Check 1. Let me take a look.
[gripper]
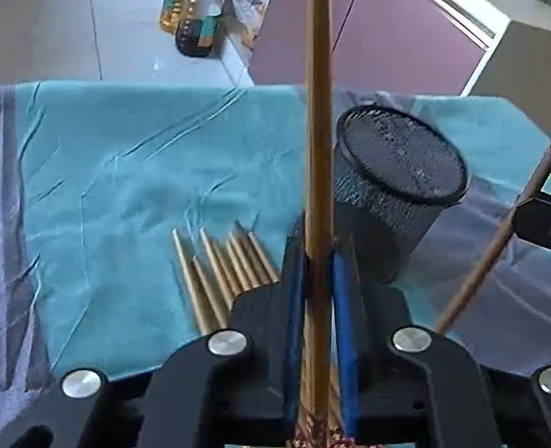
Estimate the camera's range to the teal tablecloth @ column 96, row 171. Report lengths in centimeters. 30.6
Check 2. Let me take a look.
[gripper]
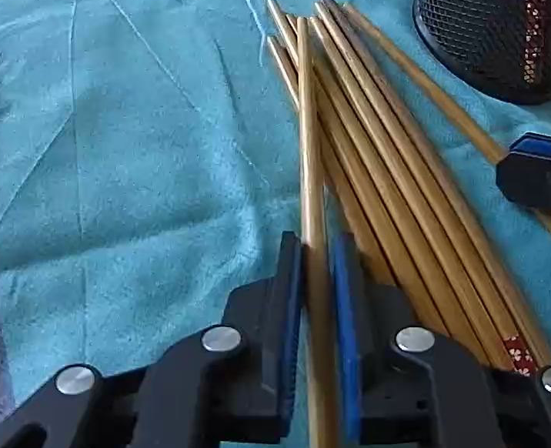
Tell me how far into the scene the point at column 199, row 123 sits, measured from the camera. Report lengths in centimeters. 14.6
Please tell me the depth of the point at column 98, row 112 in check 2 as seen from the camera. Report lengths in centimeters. 14.1
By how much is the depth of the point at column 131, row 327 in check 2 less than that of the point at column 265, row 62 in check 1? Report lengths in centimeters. 138.6
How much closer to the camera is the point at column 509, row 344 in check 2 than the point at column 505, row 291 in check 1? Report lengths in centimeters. 22.7
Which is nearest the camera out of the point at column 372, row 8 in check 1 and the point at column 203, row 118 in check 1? point at column 203, row 118 in check 1
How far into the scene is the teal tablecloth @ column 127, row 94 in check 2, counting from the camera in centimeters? 14.5
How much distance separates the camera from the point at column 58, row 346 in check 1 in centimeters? 22.5
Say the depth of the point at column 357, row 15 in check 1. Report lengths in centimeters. 103.0
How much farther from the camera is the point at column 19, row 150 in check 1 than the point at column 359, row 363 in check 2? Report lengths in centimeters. 20.9
